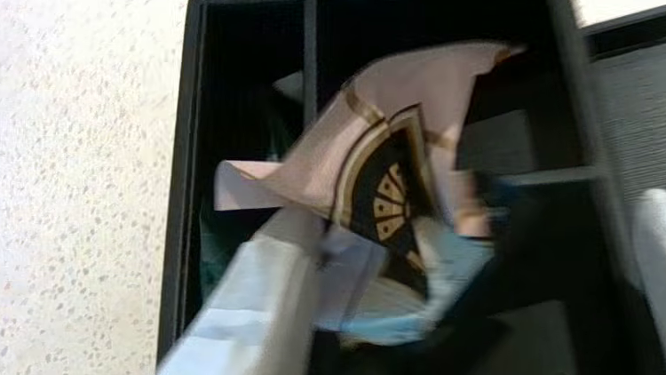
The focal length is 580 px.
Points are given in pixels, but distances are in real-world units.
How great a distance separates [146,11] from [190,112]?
0.268 metres

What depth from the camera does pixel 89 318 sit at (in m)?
0.313

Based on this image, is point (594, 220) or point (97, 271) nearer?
point (594, 220)

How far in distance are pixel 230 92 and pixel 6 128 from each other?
0.284 m

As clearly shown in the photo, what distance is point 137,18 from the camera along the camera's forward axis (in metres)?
0.419

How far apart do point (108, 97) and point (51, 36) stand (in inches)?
3.81

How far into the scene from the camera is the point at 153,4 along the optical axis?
419 millimetres

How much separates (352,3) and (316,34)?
0.067 feet

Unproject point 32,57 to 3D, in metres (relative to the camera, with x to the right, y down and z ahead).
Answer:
(-0.205, -0.088, 0.451)

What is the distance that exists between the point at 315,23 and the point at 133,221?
18.6cm

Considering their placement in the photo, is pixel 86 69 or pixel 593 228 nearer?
pixel 593 228

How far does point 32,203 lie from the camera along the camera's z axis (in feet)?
1.236

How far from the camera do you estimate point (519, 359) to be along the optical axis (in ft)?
0.619

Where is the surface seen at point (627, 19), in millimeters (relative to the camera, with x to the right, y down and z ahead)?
(125, -72, 236)

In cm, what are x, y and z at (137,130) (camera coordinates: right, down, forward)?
(-11.1, -3.2, 36.5)

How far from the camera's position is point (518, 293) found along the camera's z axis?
0.198 metres

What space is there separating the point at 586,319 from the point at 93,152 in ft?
0.992

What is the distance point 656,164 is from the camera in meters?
0.211

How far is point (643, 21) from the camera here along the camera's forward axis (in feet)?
0.762

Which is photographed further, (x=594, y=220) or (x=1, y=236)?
(x=1, y=236)

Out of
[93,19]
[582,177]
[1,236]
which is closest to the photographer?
[582,177]

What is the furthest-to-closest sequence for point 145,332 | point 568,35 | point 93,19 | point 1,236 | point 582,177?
point 93,19 > point 1,236 > point 145,332 > point 568,35 > point 582,177

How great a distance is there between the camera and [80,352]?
1.001 feet
